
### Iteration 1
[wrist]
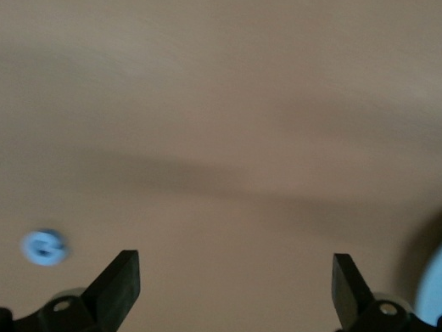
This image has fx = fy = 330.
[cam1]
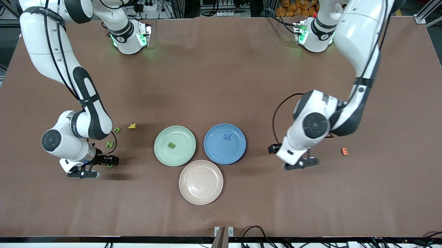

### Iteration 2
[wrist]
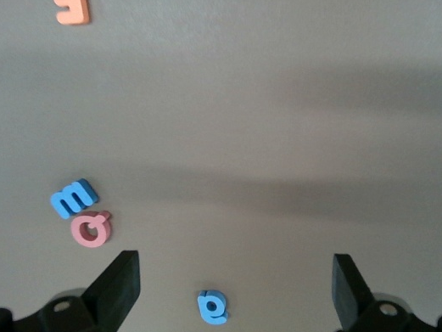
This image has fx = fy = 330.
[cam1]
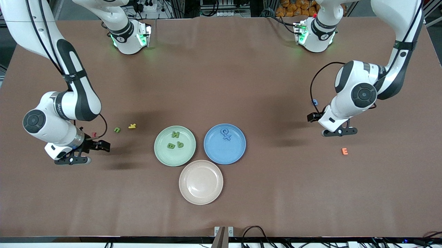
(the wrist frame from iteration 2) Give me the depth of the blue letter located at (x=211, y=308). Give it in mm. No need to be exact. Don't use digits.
three hundred two millimetres
